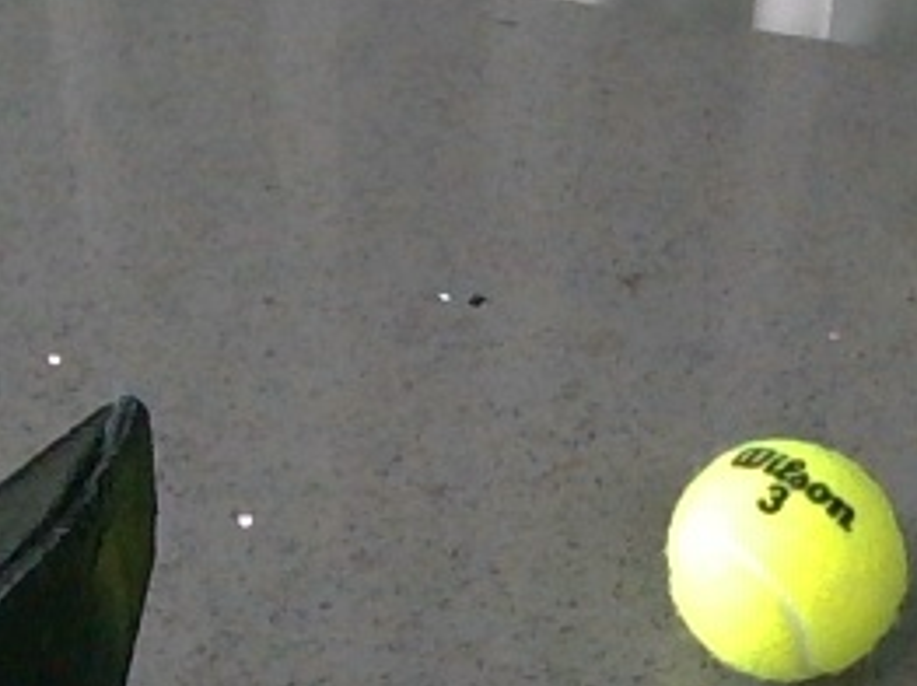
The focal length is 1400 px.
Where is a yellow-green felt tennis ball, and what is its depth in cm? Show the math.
Position in the image: (785, 551)
Edge pixels: (787, 439), (787, 680)
Apparent span = 680 - 439 = 241 px
Real span ≈ 6.6 cm
Depth = focal length × real span / apparent span = 1400 × 6.6 / 241 = 38.3 cm
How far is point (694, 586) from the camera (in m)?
0.386
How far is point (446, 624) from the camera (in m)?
0.412
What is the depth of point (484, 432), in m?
0.484
